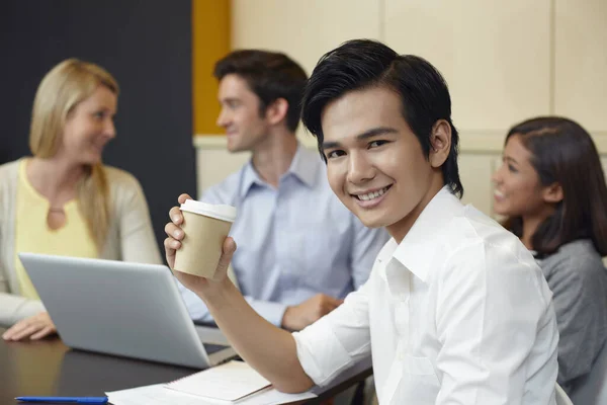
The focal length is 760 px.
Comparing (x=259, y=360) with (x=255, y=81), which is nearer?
(x=259, y=360)

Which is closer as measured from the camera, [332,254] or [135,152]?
[332,254]

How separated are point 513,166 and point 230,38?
7.57ft

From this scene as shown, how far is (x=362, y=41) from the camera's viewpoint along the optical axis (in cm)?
140

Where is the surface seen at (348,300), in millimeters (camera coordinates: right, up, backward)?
(97, -211, -1644)

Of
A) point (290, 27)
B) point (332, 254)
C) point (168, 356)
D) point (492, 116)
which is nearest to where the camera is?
point (168, 356)

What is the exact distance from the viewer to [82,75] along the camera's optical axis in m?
2.76

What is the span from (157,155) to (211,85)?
0.49 metres

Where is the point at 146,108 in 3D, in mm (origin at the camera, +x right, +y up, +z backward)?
(-860, 512, -4156)

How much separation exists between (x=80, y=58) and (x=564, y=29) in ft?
8.49

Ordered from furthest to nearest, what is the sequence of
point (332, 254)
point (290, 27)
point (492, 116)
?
point (290, 27) > point (492, 116) > point (332, 254)

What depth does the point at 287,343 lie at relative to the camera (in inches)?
63.1

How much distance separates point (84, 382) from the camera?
1571 mm

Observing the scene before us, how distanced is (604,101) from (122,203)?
1.89 metres

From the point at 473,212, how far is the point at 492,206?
1776 millimetres

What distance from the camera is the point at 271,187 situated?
2.67 metres

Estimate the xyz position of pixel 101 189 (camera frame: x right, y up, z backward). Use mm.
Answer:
(-730, 46, -2748)

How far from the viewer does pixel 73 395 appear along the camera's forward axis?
1.48m

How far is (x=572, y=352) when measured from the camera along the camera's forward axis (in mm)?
1725

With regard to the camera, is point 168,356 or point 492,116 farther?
point 492,116

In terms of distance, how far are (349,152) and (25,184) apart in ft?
5.58

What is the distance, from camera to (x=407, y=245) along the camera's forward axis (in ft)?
4.39

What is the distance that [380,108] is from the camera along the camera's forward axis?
133 centimetres
